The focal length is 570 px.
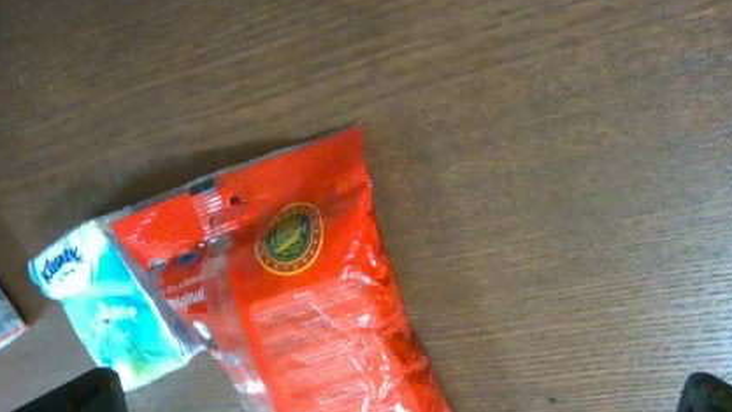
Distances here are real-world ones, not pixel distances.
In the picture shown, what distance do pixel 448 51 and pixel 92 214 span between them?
7.39 inches

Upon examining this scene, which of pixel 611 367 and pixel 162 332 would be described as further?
pixel 162 332

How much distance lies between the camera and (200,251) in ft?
0.771

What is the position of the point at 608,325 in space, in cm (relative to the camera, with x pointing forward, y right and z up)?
(21.1, 9.2, -4.5)

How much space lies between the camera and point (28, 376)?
0.331m

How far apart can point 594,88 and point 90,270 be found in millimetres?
213

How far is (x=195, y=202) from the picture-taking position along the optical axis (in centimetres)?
23.4

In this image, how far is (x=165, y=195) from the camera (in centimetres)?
23.8

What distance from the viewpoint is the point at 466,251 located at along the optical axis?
0.725 feet

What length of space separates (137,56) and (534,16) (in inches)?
6.44

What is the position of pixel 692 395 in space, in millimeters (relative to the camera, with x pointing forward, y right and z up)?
(88, 52, -30)

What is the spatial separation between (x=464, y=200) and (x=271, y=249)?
75 millimetres

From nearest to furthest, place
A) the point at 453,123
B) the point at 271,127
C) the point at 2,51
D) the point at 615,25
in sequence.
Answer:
the point at 615,25
the point at 453,123
the point at 271,127
the point at 2,51

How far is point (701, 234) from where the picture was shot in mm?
190

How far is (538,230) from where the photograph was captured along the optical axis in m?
0.209

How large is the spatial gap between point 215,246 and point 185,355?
0.171 feet

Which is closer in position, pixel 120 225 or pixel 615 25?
pixel 615 25

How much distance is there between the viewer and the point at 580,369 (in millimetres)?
220

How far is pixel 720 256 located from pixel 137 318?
22.8cm

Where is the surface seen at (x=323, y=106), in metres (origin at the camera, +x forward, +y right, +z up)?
(0.223, -0.016, 0.039)

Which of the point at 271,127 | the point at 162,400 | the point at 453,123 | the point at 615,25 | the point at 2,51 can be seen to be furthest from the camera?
the point at 162,400

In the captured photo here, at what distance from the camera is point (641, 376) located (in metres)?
0.213

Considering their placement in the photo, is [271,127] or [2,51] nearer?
[271,127]
